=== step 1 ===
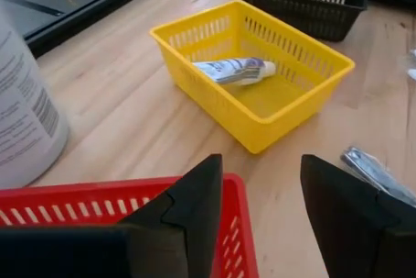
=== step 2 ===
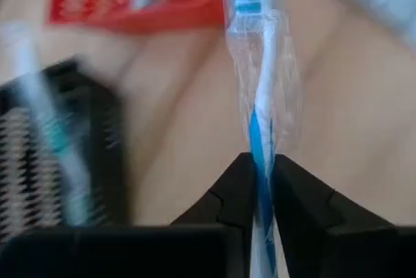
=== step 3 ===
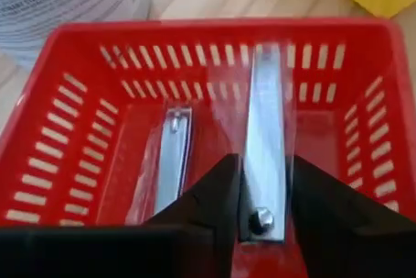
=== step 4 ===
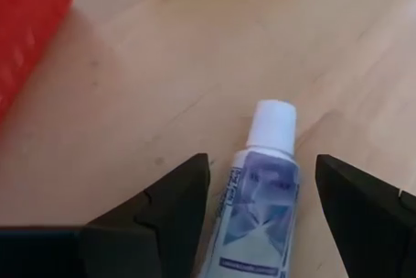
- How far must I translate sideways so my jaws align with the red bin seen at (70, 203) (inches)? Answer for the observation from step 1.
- Left: 4.0 inches.
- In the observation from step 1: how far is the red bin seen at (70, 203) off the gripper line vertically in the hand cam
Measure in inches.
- Down: 1.7 inches.
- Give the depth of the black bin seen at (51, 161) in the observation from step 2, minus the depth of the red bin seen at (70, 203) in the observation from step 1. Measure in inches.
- 3.2 inches.
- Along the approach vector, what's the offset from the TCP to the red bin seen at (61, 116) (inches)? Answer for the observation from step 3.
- 1.1 inches.
